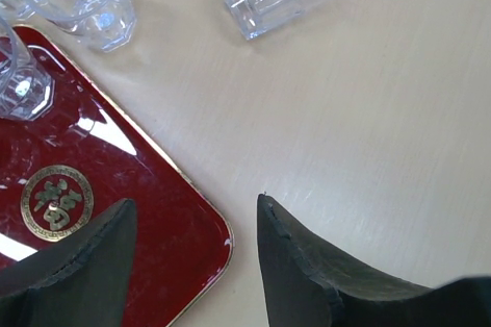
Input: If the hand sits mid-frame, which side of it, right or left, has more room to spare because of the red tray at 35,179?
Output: right
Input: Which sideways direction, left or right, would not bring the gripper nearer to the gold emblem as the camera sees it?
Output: right
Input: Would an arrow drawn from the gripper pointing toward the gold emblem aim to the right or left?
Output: left
